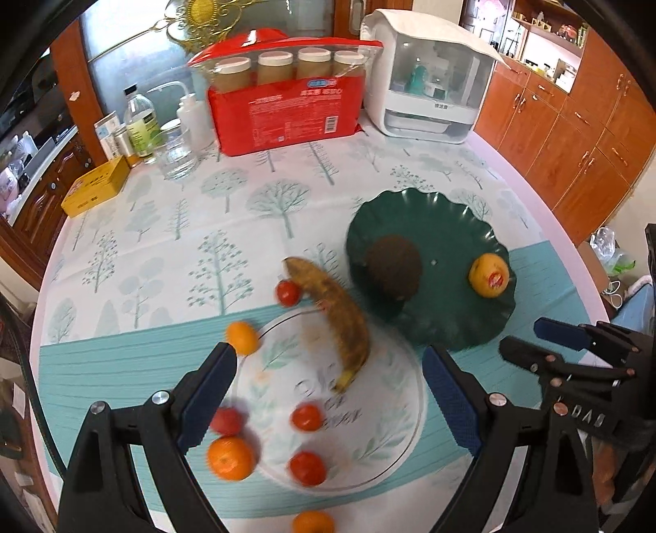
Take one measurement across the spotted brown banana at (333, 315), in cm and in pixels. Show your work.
Actual span ≈ 12.8 cm
Opposite edges: (310, 260), (358, 372)
Span in pixels = √((358 − 310)² + (372 − 260)²) = 122 px
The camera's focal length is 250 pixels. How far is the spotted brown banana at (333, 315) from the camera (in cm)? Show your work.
Depth = focal length × actual span ÷ span in pixels = 250 × 12.8 ÷ 122 = 26.2 cm
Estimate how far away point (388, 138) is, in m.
0.48
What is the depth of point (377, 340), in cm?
26.1
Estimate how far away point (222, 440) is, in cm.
17.7
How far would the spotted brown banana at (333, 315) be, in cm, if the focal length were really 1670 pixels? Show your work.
Depth = focal length × actual span ÷ span in pixels = 1670 × 12.8 ÷ 122 = 175.2 cm
